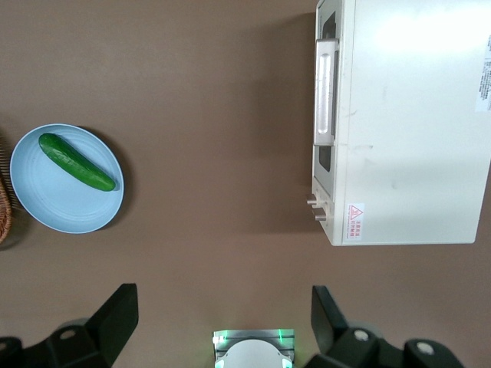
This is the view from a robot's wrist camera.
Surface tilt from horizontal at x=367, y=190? 1°
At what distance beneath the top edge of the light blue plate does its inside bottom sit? 1.8 centimetres
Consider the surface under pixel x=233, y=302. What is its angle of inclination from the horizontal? 0°
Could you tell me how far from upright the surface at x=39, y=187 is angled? 74°
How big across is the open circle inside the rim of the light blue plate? 21.2 centimetres
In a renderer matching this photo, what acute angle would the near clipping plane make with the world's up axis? 75°
